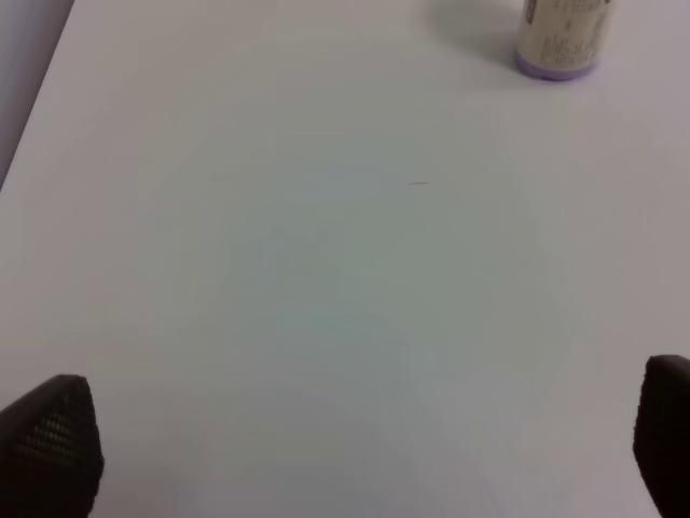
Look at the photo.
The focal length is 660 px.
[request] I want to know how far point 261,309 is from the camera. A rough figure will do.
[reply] Somewhere near 40cm.
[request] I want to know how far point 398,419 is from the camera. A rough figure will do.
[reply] Somewhere near 36cm.
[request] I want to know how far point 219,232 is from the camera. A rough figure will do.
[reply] Somewhere near 43cm.
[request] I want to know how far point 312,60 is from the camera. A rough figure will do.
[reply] Somewhere near 52cm.
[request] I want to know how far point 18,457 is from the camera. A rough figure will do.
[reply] Somewhere near 10cm.
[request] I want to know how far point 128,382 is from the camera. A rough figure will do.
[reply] Somewhere near 38cm.
